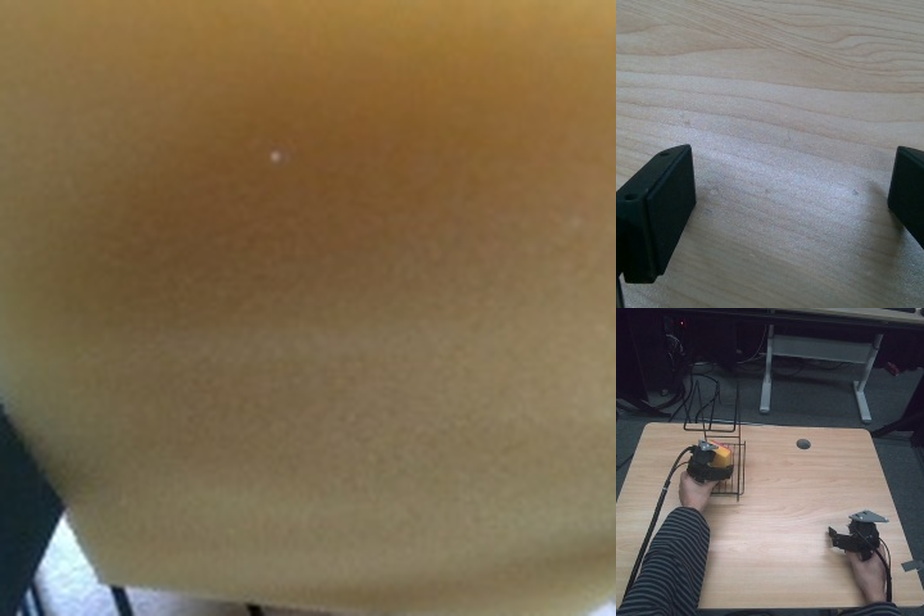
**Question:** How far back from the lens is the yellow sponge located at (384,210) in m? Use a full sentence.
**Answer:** The yellow sponge located at (384,210) appears at a camera distance of 0.035 m.

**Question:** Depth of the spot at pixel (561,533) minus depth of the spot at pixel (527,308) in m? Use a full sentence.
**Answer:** How much farther the spot at pixel (561,533) is than the spot at pixel (527,308) from the camera: 0.029 m.

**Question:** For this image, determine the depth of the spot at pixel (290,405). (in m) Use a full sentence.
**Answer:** From the viewpoint of this photo, the spot at pixel (290,405) is 0.051 m away.

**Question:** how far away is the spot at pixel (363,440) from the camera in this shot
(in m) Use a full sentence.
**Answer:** The distance from the camera to the spot at pixel (363,440) is 0.055 m.

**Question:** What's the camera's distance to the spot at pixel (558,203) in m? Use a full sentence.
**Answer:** The estimated depth of the spot at pixel (558,203) from the camera is 0.034 m.

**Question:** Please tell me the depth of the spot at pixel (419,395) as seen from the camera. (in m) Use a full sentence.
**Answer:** Looking through the camera, the spot at pixel (419,395) is about 0.049 m away.

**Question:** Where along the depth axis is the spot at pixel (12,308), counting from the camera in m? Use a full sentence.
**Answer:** In this image, the depth of the spot at pixel (12,308) is roughly 0.042 m.

